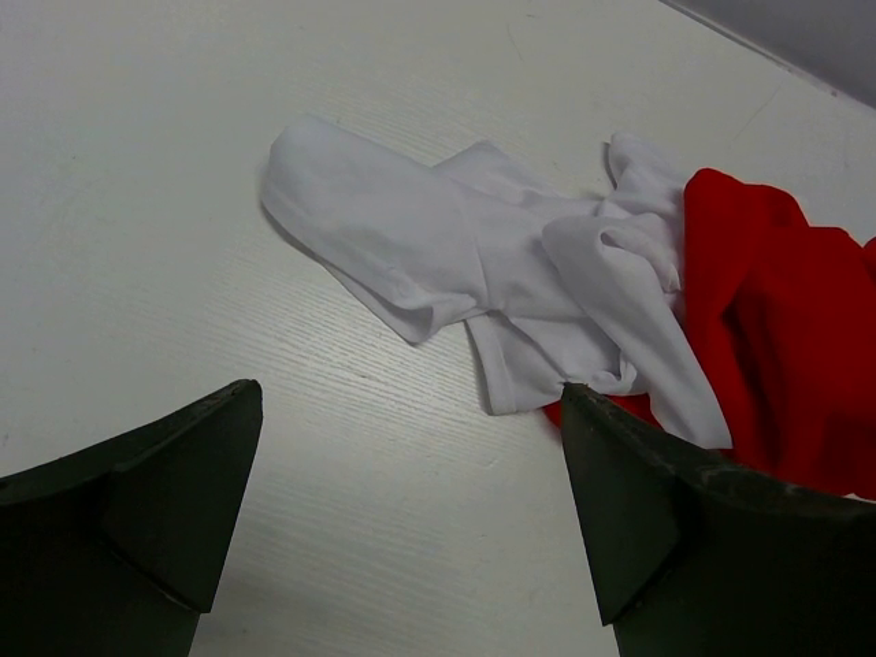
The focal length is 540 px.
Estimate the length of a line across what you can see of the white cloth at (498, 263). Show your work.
True span ≈ 18.5 cm
Opposite edges: (491, 409), (504, 155)
Span in pixels = √((504 - 491)² + (409 - 155)²) = 254 px
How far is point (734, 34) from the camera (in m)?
0.495
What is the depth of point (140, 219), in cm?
32.3
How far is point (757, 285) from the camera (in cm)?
29.7
